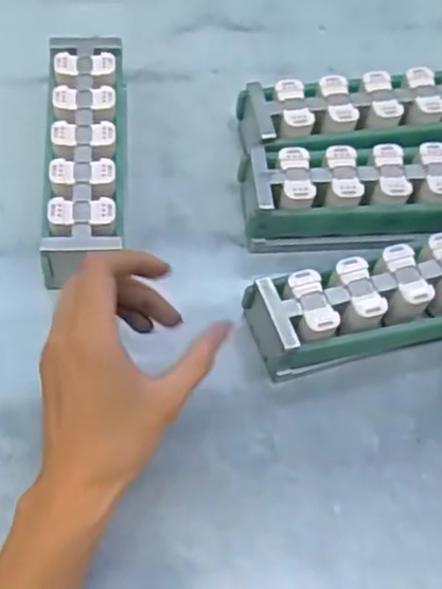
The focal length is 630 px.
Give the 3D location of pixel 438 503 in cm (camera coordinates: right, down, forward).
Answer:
(13.7, 13.2, 39.4)

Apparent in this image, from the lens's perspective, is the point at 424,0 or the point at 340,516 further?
the point at 424,0

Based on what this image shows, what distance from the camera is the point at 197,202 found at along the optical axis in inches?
19.84

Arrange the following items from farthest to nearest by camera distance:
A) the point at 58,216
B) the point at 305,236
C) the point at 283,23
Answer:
the point at 283,23, the point at 305,236, the point at 58,216

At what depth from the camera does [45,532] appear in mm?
308

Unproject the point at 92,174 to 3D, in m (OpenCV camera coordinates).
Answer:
(-0.088, -0.078, 0.448)

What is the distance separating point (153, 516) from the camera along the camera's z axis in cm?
36.5

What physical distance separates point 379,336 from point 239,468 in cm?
12.7

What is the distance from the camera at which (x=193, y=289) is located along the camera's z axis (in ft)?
1.524

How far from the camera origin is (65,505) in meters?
0.311

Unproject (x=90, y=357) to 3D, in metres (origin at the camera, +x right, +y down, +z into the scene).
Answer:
(-0.068, 0.033, 0.325)

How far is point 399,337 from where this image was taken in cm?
43.2

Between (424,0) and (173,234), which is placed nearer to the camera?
(173,234)

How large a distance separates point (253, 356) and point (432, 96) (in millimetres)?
238

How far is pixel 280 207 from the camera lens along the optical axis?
1.518 ft

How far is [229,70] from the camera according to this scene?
1.923 feet

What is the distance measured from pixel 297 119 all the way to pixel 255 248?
0.094 m

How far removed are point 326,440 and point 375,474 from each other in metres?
0.037

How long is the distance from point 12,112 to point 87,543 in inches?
14.61

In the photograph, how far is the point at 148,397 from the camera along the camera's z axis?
34.0cm

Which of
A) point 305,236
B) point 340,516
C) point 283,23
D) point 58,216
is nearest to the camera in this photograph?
point 340,516

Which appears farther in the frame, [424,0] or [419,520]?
[424,0]

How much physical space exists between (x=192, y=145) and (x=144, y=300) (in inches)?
7.67
